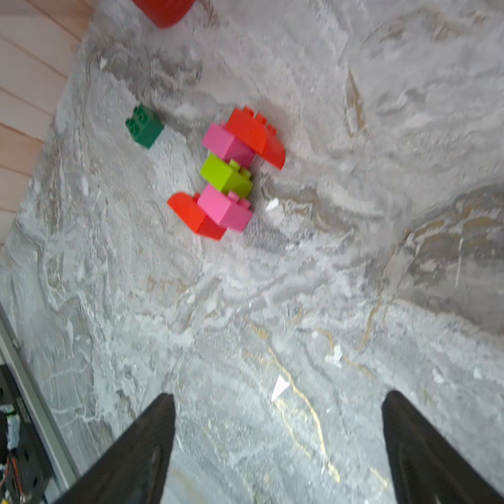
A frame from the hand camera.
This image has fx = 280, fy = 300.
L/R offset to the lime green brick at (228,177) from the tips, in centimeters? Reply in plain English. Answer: With respect to the gripper tips, the lateral displacement of the lime green brick at (228,177) is 4.4 centimeters left.
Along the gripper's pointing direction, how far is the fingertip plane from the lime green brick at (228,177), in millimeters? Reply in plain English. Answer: Projected onto the approach axis, the distance from the fingertips to the lime green brick at (228,177) comes to 162 millimeters.
